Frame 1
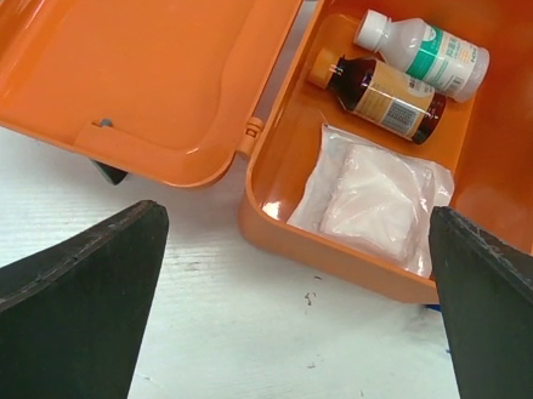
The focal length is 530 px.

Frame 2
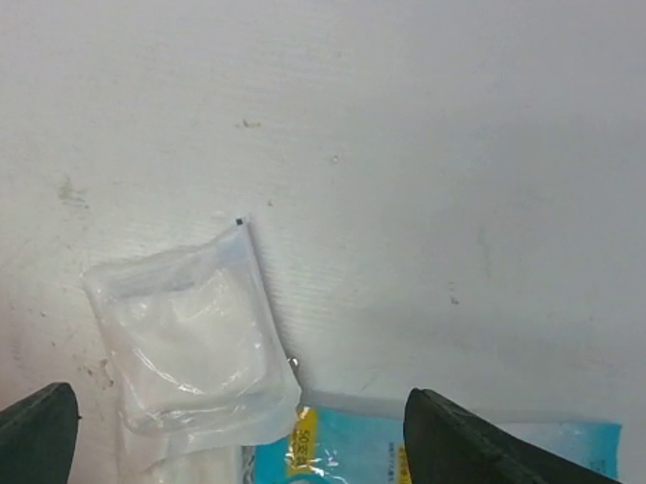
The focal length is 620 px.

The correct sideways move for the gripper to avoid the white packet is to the right.
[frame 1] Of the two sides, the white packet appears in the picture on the right.
